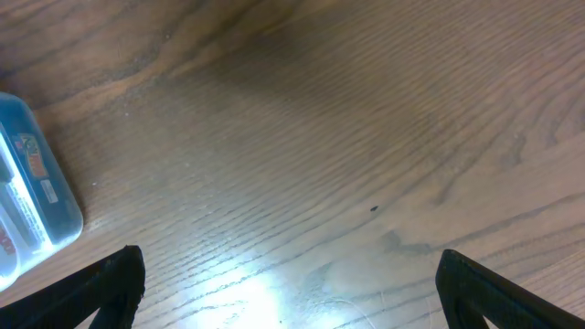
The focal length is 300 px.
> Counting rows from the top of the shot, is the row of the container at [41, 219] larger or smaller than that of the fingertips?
Smaller.
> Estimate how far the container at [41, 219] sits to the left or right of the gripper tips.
Left by 15.5 cm.
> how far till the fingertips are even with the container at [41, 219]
7.9 cm.
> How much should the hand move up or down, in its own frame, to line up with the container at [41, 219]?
Down by 3.7 cm.
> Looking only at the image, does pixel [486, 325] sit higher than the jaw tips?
No.
